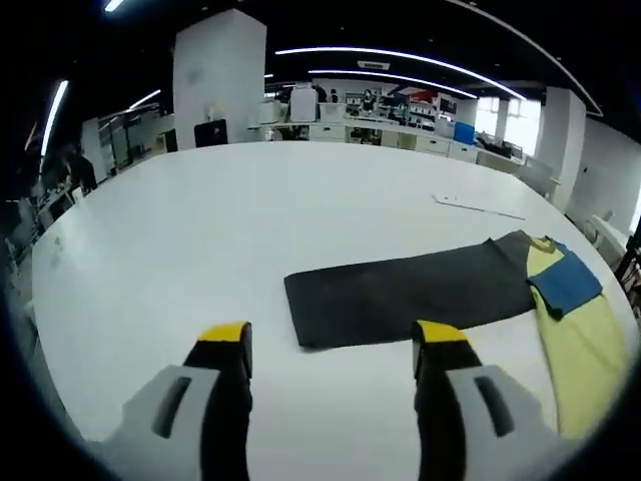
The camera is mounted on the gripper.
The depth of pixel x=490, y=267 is 237 mm.
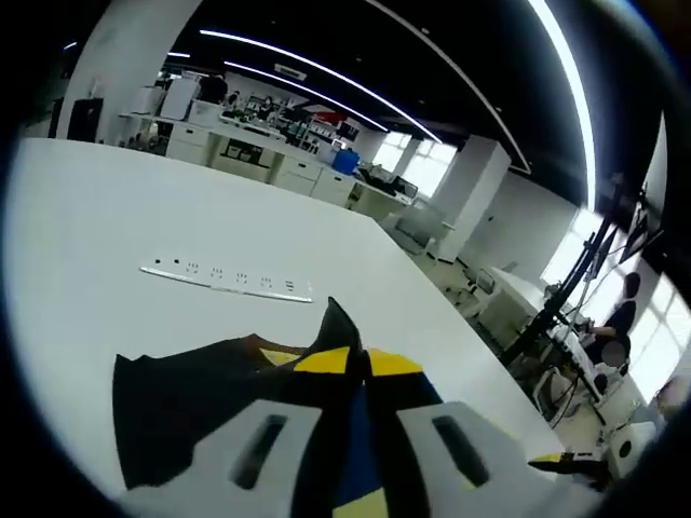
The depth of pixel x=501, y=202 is 4289 mm.
